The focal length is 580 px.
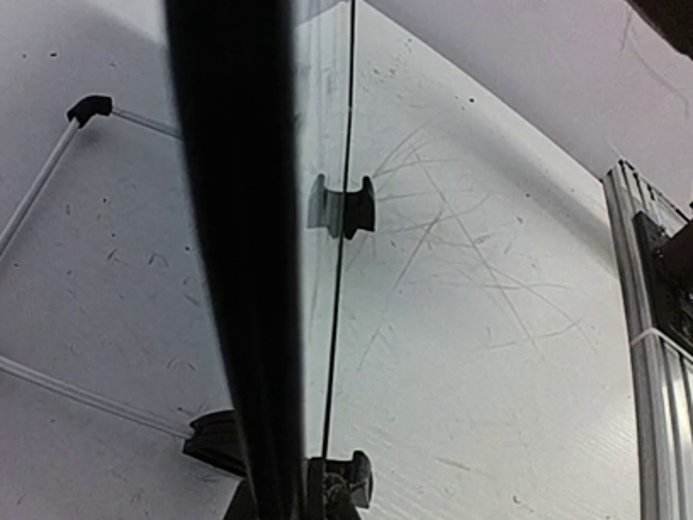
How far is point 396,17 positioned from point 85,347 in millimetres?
571

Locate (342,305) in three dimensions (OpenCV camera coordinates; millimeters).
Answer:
(-2, 23, 300)

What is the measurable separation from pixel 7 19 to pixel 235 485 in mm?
298

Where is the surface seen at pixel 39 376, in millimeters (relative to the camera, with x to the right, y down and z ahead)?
(-111, 45, 189)

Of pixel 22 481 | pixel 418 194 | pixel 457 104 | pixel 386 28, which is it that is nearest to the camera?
pixel 22 481

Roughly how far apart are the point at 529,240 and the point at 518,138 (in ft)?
0.596

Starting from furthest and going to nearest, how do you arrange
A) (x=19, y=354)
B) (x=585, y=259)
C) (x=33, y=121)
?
1. (x=585, y=259)
2. (x=33, y=121)
3. (x=19, y=354)

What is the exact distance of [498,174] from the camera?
1.667ft

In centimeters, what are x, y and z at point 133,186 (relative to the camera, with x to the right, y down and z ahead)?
(-10.6, -3.6, 27.2)

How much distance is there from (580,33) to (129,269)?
580 millimetres

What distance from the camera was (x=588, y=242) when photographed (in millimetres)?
529

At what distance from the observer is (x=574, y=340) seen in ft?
1.326

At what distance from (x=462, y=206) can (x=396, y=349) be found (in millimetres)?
172

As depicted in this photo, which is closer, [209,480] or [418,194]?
[209,480]

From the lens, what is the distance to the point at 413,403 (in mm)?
284

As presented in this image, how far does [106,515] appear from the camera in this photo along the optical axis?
0.173 meters

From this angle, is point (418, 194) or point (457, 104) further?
point (457, 104)

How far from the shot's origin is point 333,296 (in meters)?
0.301

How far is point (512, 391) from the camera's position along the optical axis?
331 millimetres

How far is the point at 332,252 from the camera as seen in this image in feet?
1.058

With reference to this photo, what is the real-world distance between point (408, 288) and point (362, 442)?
0.112m

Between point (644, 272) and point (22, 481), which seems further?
point (644, 272)

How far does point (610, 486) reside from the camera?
0.324 metres
